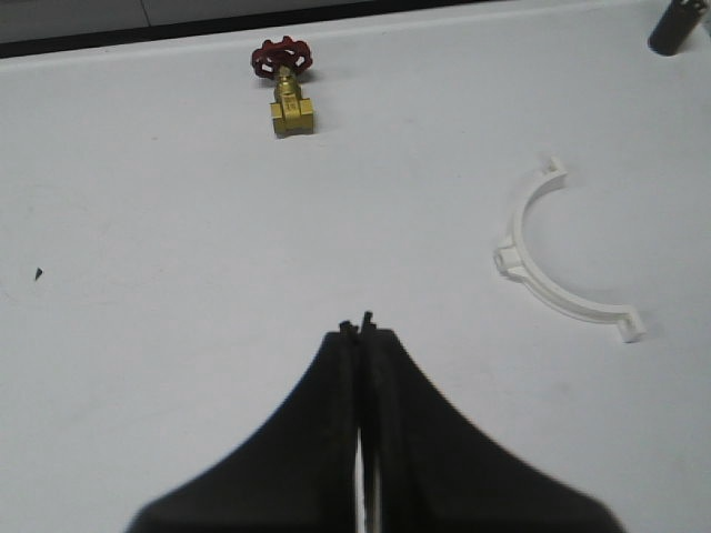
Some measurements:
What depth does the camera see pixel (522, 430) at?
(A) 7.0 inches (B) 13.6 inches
(B)
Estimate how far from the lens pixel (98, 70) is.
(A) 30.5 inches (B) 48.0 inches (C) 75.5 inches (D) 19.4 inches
(D)
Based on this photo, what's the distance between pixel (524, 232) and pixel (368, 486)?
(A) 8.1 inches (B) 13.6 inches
(B)
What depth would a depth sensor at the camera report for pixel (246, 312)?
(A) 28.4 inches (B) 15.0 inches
(B)
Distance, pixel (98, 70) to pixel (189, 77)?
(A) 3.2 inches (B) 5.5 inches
(A)
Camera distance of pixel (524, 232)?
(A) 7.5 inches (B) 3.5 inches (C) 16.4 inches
(C)
